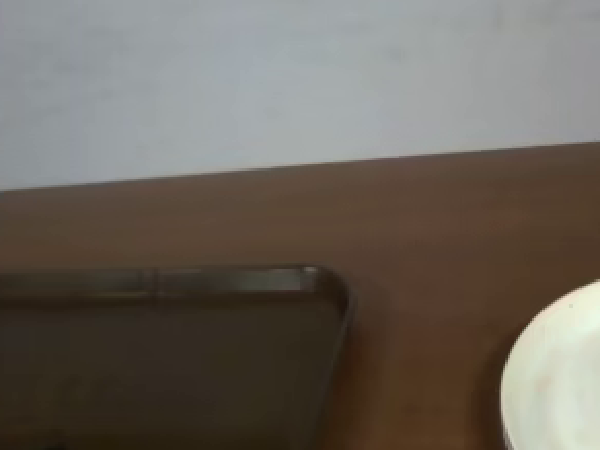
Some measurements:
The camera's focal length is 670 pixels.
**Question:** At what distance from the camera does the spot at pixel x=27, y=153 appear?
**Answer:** ~0.718 metres

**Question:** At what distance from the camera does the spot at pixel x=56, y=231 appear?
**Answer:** ~0.629 metres

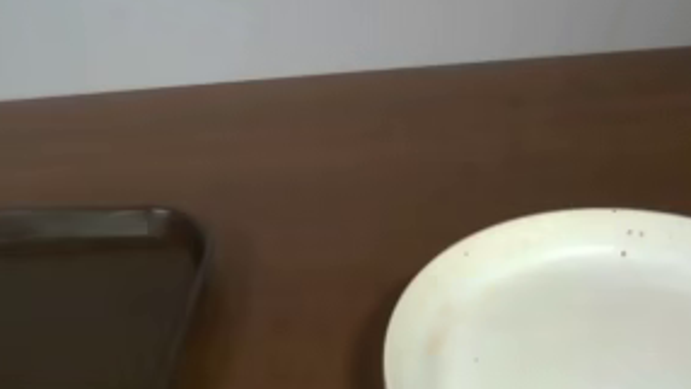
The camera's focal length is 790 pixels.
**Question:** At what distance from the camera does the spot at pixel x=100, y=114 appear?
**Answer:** ~0.598 metres

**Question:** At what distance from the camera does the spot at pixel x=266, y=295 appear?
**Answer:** ~0.395 metres

